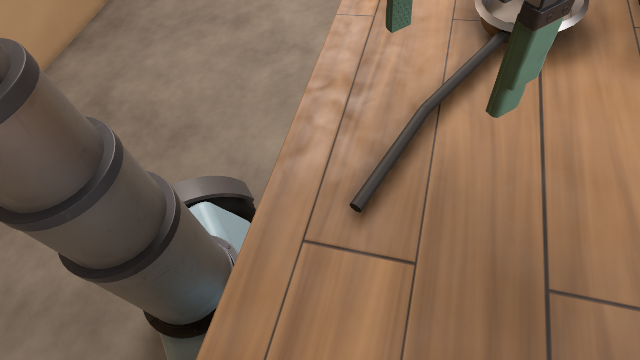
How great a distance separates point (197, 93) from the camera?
159.6 cm

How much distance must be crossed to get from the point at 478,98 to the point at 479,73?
0.116 feet

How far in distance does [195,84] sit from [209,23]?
0.423 m

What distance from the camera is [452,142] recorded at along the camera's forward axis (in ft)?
1.153

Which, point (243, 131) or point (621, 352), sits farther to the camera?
point (243, 131)

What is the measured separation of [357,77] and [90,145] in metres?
0.285

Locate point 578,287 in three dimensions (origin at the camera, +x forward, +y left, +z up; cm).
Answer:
(26.9, -17.9, -7.4)

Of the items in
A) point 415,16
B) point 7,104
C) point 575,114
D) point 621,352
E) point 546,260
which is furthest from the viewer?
point 415,16

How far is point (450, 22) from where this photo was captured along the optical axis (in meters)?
0.445

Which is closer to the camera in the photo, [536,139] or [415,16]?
[536,139]

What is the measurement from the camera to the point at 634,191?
0.302m

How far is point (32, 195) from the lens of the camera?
0.366 metres

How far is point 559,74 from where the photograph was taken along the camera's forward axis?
37.9 cm

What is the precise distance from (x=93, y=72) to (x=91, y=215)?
1.664 meters

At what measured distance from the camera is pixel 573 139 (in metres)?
0.336

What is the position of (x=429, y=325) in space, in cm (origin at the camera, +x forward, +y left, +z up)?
(26.8, -7.6, -10.1)

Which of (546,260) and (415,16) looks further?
(415,16)

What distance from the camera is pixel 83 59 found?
1839 mm

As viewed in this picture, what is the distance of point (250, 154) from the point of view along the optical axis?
1.377 metres

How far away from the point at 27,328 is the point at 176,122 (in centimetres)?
81.5

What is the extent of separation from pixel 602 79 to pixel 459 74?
0.436 ft

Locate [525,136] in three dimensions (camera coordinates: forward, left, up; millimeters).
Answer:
(344, -182, 39)

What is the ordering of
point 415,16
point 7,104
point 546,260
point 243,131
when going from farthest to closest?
point 243,131, point 415,16, point 7,104, point 546,260
